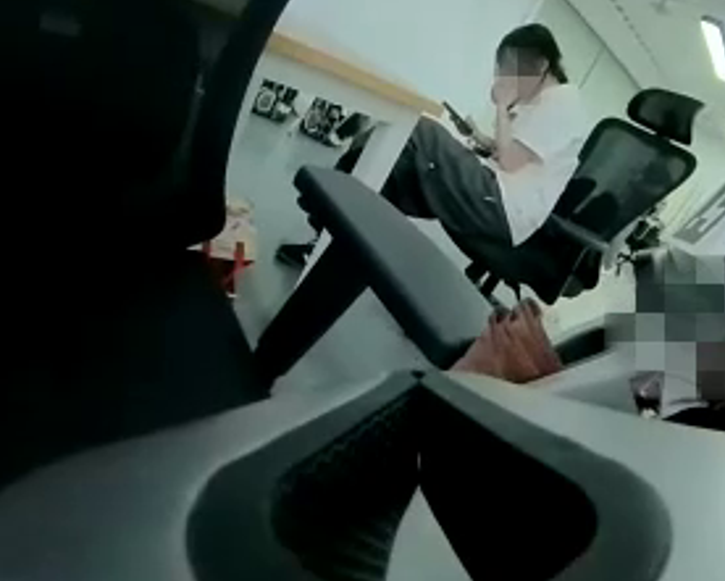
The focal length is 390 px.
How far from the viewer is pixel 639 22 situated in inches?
126.50

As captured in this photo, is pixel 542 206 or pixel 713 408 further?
pixel 542 206

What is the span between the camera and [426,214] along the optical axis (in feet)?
4.01

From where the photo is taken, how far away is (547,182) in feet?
3.49

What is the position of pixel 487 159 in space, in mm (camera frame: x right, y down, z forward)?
(395, -408, 1172)

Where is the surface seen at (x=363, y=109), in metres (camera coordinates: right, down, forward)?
(-0.003, -0.301, 0.621)

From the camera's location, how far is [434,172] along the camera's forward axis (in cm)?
113.2

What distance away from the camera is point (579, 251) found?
40.39 inches

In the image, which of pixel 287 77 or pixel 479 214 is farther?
pixel 479 214

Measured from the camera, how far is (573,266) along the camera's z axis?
1.05 m

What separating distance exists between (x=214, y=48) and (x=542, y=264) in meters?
1.03

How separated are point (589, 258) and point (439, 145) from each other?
0.59 m

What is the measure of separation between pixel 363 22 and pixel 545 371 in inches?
118.86

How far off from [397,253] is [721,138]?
664.4 centimetres

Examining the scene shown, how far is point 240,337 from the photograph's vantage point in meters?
0.47

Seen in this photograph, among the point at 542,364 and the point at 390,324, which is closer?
the point at 542,364

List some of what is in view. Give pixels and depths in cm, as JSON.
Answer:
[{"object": "cloth", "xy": [503, 350], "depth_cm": 19.9}]

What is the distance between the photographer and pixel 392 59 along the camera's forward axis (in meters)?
2.76
